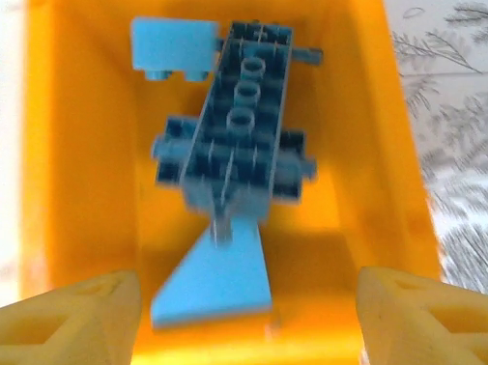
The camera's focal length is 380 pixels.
Which side of the image should the blue plastic lego brick seen at (167, 45) move toward to become horizontally centred?

Right.

As seen in this image, should the gripper go up or down to move toward the blue plastic lego brick seen at (167, 45)?

Up.

